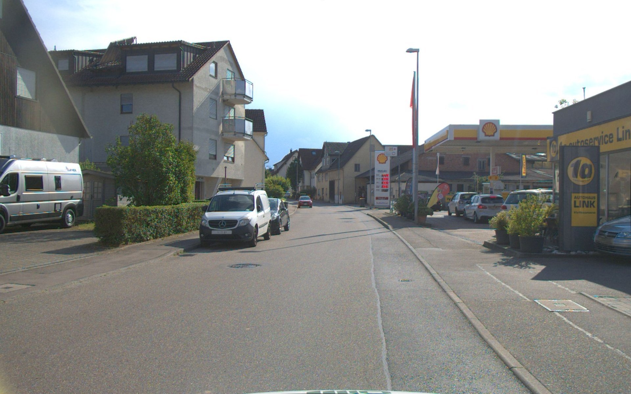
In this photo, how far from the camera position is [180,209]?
63.5ft

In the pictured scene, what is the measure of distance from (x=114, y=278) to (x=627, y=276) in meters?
9.69

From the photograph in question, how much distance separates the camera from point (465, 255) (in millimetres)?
13580

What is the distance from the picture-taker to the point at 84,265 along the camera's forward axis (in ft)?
38.0

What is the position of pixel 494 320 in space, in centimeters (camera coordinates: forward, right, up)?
(657, 216, -150)

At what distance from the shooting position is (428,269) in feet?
37.7

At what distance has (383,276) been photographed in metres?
10.6

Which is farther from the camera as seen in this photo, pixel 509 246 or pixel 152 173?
pixel 152 173

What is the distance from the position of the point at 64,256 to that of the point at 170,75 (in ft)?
82.5

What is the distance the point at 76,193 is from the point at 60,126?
488 cm

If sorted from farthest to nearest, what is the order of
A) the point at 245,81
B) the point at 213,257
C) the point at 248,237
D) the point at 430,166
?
the point at 430,166
the point at 245,81
the point at 248,237
the point at 213,257

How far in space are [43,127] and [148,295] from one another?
1853 cm

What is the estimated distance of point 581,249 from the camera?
43.3 feet

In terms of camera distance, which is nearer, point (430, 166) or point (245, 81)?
point (245, 81)

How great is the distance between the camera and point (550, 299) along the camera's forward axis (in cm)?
774

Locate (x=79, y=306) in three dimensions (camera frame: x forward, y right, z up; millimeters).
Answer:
(7447, -3392, -1514)

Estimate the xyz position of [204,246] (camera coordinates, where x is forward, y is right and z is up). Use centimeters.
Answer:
(1684, -369, -159)

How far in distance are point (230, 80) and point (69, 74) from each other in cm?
1163

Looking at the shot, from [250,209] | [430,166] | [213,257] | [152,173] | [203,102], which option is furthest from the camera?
[430,166]

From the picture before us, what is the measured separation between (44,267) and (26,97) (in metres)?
14.3

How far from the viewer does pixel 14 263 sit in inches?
448

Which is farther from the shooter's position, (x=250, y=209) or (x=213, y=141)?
(x=213, y=141)

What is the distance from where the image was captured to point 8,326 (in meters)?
6.23
